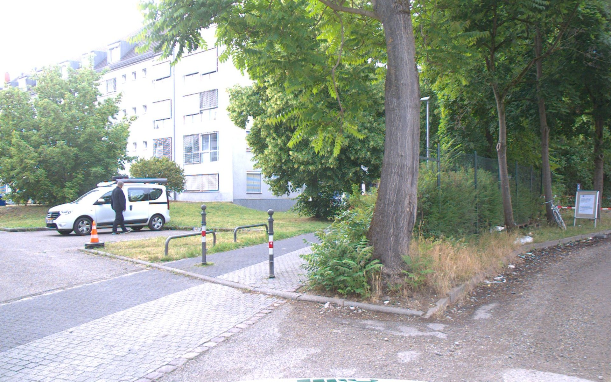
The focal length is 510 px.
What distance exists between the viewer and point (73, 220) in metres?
17.4

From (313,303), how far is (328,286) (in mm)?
1061

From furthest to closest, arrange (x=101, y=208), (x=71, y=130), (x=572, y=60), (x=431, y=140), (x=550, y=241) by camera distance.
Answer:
1. (x=71, y=130)
2. (x=431, y=140)
3. (x=101, y=208)
4. (x=572, y=60)
5. (x=550, y=241)

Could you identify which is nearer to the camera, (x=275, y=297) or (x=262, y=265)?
(x=275, y=297)

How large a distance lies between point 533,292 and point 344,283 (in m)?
2.70

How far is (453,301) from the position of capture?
6.29m

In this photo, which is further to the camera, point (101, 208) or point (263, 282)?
point (101, 208)

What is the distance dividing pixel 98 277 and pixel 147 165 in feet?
96.9

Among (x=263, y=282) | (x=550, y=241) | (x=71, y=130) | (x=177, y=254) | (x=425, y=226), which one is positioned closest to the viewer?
(x=263, y=282)

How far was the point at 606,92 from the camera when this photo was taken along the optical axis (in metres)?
14.6

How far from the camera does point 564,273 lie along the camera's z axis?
857cm

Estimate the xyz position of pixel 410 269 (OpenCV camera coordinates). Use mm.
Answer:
(1310, 1012, 6713)

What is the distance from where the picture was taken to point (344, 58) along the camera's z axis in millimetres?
8779

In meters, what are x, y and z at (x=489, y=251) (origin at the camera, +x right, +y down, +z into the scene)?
(3.26, 1.10, 9.35)

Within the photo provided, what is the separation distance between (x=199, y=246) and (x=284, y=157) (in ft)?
34.2

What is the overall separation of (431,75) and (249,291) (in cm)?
484

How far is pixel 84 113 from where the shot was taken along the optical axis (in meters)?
30.1

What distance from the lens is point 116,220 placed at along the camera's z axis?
58.6ft

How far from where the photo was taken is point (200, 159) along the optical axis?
4057cm

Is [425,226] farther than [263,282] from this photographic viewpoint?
Yes

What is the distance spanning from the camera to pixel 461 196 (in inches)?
416

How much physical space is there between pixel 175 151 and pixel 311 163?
2358 centimetres

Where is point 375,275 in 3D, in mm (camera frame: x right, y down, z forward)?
(818, 1051, 6480)
